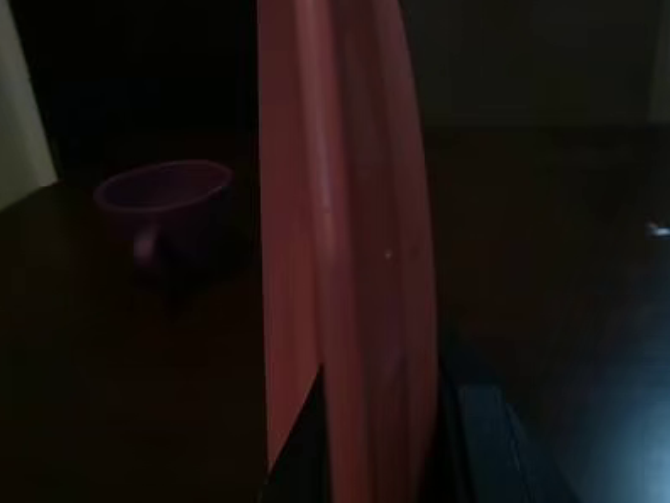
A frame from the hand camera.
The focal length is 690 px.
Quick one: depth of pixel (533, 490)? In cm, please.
Looks like 7.0 cm.
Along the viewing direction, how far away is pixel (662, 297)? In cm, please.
Depth: 38.9 cm.
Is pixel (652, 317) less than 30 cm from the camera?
No
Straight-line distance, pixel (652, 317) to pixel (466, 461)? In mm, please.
336 mm
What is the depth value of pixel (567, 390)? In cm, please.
32.0 cm or so.
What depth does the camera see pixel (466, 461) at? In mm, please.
I'd say 72 mm.
